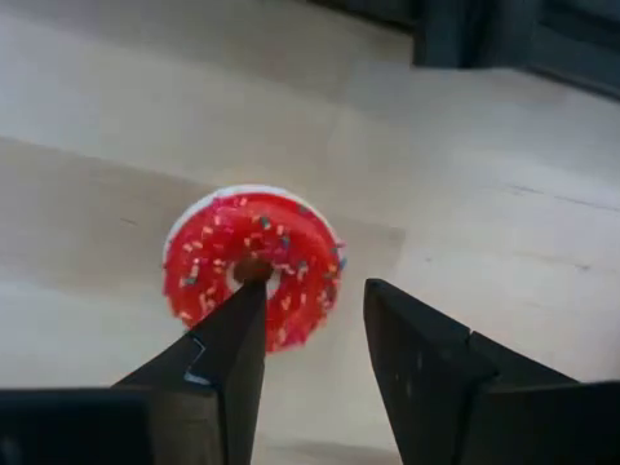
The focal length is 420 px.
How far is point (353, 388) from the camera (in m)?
0.153
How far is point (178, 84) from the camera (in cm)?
11.1
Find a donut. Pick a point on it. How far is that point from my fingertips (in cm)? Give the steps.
Where the fingertips would meet: at (323, 302), depth ≈ 10.9 cm
Donut: at (252, 224), depth ≈ 10.3 cm
Forward = object depth - fingertip depth = 10.3 - 10.9 = -0.6 cm
Right of the fingertips ≈ -1.8 cm
Down from the fingertips ≈ -2.0 cm
Straight-line distance = sqrt(forward^2 + right^2 + down^2) = sqrt((-0.6)^2 + (-1.8)^2 + (-2.0)^2) = 2.8 cm
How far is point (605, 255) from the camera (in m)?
0.138
